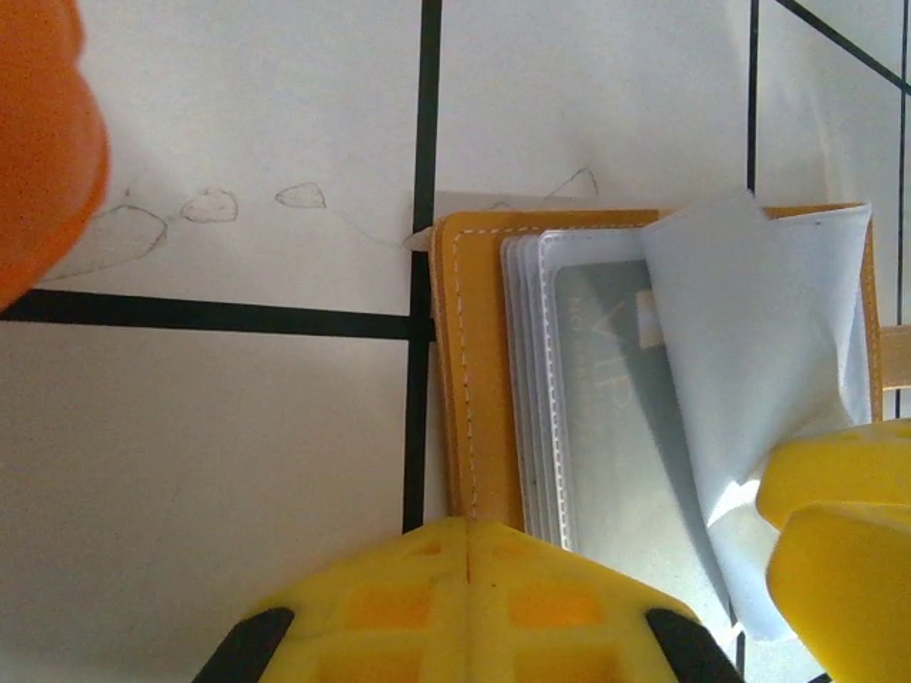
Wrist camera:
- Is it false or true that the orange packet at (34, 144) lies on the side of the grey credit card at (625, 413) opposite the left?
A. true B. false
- B
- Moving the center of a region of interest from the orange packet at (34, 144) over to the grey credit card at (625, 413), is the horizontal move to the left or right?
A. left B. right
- B
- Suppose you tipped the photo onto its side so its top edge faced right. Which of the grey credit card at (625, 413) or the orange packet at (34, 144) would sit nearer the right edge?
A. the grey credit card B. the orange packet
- B
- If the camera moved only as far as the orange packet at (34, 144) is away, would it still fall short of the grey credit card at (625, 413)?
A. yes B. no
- A
